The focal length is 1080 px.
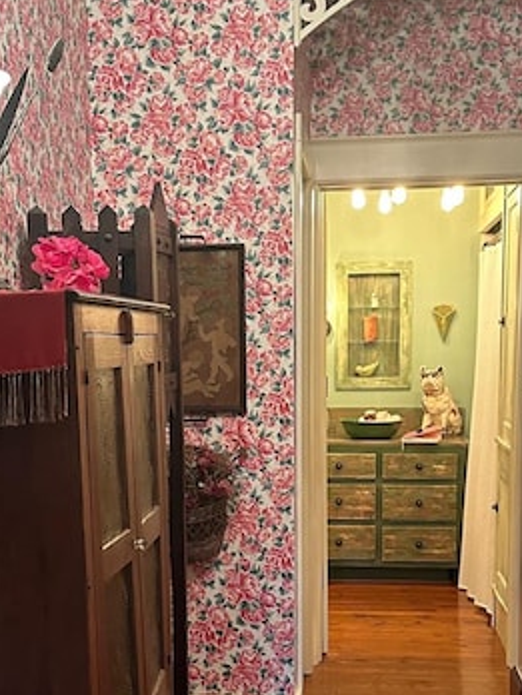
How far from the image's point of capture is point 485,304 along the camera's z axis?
20.3 feet

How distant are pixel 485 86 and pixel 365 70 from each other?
50cm

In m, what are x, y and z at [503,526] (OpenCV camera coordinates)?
(1.26, 0.94, 5.56)

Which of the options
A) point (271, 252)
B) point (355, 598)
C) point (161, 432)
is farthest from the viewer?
point (355, 598)

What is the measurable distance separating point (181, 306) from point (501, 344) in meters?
2.30

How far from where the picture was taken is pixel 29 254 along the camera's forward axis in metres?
3.16

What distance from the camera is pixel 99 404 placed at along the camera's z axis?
216 centimetres

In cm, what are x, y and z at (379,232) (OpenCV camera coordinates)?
(75, -71, 700)

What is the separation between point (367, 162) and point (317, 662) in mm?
2252

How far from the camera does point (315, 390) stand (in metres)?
5.02

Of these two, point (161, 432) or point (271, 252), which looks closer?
point (161, 432)

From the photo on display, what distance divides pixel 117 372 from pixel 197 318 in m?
1.68

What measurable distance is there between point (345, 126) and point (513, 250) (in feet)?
3.09

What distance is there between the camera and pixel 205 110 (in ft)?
13.0

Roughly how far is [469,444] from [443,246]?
1.31 meters

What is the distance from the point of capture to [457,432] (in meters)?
6.77

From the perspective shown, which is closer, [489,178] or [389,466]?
[489,178]

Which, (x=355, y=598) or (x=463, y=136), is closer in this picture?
(x=463, y=136)

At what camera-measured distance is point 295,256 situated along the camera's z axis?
3987mm

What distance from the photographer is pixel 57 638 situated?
200 centimetres

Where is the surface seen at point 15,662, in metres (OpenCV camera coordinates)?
(-0.48, 0.61, 2.03)

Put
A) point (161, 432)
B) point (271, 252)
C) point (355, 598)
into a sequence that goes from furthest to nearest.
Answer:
point (355, 598) → point (271, 252) → point (161, 432)

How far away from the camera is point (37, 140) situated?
11.1 ft
